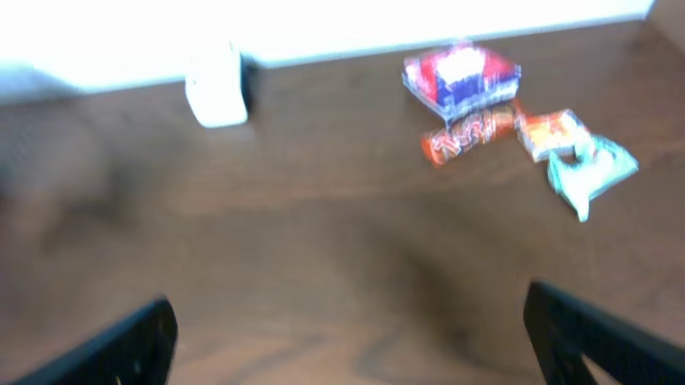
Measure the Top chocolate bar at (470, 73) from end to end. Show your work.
Actual size: about 14.3 cm
Opposite edges: (416, 96), (505, 59)
Apparent size = sqrt((505 - 416)^2 + (96 - 59)^2) = 96 px
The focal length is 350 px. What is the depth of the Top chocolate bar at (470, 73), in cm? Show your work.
Distance = focal length * actual size / apparent size = 350 * 14.3 / 96 = 52.1 cm
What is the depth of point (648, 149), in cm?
45.9
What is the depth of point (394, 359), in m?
0.345
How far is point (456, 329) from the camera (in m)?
0.355
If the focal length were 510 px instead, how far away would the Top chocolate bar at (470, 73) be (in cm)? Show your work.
Distance = focal length * actual size / apparent size = 510 * 14.3 / 96 = 76.0 cm
